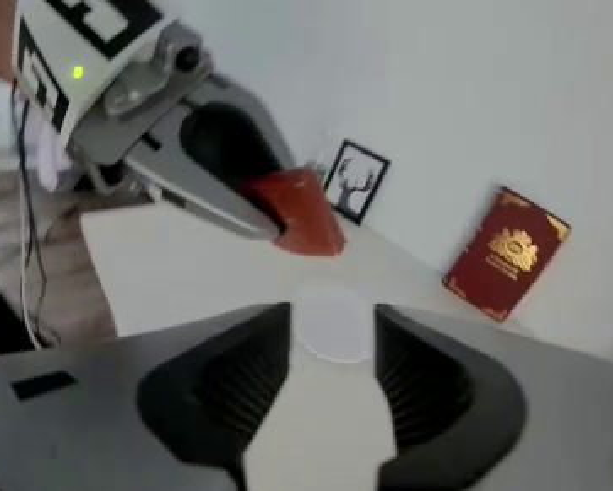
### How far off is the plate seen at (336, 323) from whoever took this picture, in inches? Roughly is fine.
16 in

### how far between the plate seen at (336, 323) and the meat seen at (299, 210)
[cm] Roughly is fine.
29 cm

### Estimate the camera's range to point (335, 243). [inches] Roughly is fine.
6 in

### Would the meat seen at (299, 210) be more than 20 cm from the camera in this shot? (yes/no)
no

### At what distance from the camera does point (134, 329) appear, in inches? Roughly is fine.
11 in

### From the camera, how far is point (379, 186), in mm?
647 mm

